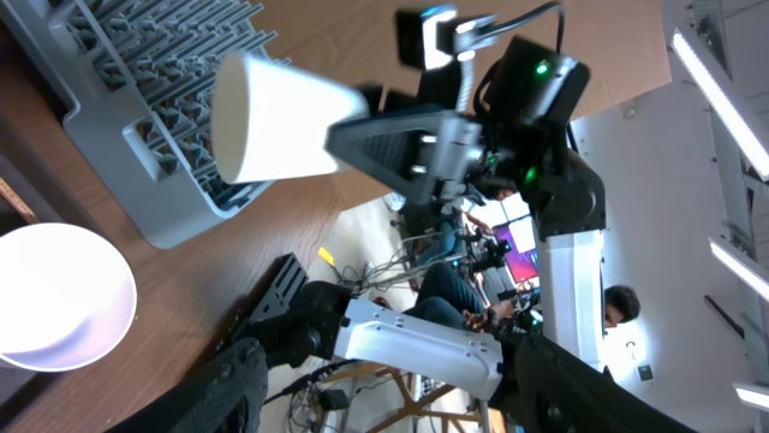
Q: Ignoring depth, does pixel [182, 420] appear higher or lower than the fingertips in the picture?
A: lower
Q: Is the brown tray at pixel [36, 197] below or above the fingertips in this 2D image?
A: above
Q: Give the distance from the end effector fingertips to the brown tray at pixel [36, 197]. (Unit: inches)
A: 16.4
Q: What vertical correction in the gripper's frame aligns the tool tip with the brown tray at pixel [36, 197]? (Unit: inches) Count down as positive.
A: 2.7
